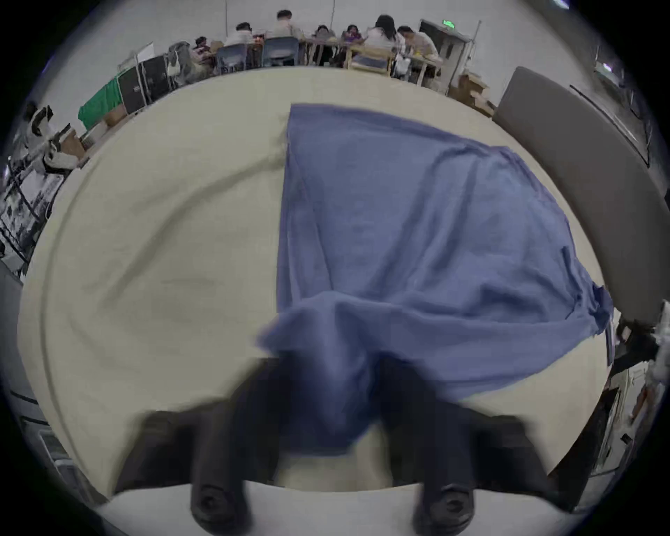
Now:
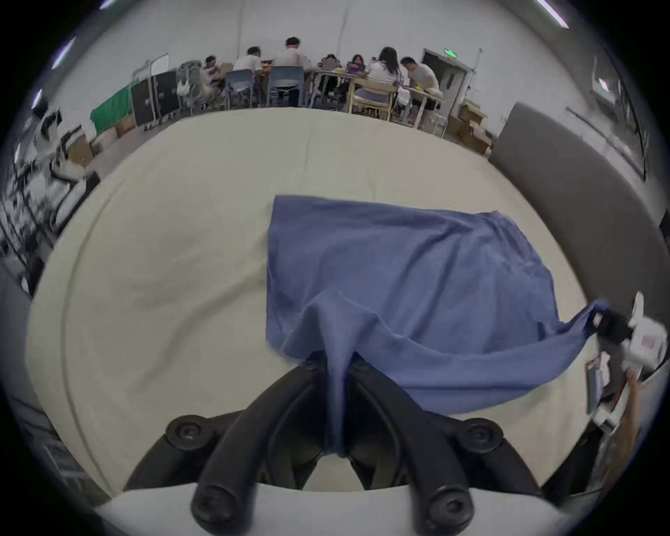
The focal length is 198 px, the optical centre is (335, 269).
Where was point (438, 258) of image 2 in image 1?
[462, 163]
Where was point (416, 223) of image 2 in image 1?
[434, 136]
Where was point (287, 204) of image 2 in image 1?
[303, 110]
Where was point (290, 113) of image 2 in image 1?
[289, 70]
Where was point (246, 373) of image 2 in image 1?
[257, 250]
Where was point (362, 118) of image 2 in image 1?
[363, 74]
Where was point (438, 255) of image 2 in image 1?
[461, 162]
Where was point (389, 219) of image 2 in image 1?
[408, 129]
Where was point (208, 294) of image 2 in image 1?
[214, 181]
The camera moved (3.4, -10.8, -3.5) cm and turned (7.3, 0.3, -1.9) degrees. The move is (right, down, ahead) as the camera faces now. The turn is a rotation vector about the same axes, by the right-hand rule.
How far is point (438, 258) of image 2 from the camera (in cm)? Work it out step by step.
Match in image 1: (462, 163)
Lens distortion: too large to triangulate
Depth ≈ 29.3 cm
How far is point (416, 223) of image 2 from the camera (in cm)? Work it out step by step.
Match in image 1: (434, 136)
Lens distortion: too large to triangulate
Depth ≈ 33.0 cm
